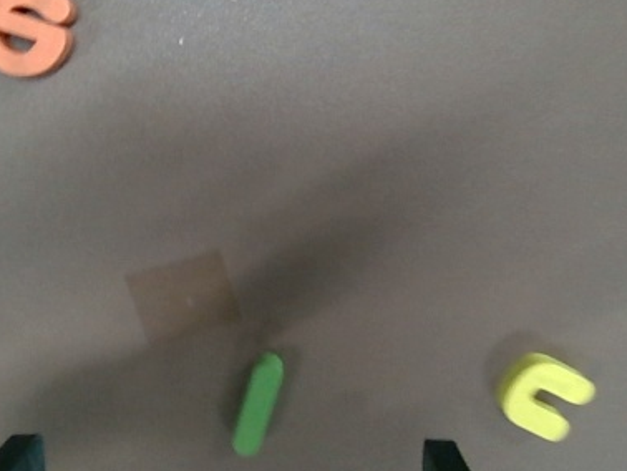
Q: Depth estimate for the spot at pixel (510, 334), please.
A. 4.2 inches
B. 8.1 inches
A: B. 8.1 inches
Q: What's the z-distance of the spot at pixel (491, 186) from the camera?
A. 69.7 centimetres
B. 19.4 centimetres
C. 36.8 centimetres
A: B. 19.4 centimetres
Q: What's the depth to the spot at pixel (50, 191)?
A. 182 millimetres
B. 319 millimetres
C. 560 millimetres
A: A. 182 millimetres
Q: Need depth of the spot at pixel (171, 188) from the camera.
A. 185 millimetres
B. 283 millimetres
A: A. 185 millimetres
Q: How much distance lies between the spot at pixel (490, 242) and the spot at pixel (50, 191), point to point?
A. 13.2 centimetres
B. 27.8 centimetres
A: A. 13.2 centimetres
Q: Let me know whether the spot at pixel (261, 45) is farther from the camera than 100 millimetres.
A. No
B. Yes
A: B. Yes
